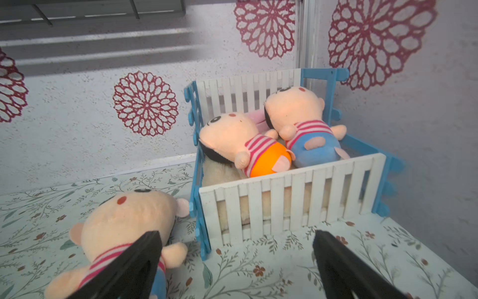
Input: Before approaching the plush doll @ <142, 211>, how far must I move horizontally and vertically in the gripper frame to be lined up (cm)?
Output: Go 12.5 centimetres left and 7.9 centimetres down.
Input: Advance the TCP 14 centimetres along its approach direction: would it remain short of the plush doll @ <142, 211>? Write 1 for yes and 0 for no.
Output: 0
